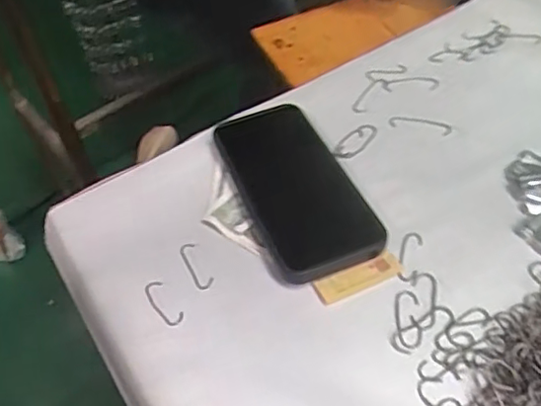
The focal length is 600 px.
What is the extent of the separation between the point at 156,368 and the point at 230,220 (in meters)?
0.125

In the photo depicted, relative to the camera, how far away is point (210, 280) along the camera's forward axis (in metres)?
0.424

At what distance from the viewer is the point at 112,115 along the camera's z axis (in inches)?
51.65

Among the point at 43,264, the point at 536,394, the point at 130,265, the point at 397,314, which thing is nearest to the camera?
the point at 536,394

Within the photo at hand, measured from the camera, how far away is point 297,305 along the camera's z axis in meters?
0.406

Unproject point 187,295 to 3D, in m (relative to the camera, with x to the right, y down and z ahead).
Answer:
(-0.058, 0.065, 0.415)

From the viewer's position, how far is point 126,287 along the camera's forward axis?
16.67 inches

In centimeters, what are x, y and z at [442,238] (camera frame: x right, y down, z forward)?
(12.5, 2.6, 43.9)

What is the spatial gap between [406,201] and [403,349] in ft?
0.417

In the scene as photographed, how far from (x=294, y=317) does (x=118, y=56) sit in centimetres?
167.0

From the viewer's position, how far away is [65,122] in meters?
1.009

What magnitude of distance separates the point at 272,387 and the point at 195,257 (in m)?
0.117

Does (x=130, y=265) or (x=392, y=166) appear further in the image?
(x=392, y=166)

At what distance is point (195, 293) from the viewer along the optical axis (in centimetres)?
41.6

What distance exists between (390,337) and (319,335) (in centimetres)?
4.5

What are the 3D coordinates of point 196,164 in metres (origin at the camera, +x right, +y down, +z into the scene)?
(-0.062, -0.032, 0.502)

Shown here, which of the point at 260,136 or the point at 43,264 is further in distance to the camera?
the point at 43,264

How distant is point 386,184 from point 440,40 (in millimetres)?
208

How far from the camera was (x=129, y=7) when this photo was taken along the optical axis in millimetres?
1699

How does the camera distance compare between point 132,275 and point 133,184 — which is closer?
point 132,275

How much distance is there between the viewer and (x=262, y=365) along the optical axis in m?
0.376

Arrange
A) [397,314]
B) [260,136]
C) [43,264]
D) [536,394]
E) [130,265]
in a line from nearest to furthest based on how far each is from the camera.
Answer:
[536,394]
[397,314]
[130,265]
[260,136]
[43,264]

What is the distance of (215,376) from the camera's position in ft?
1.225
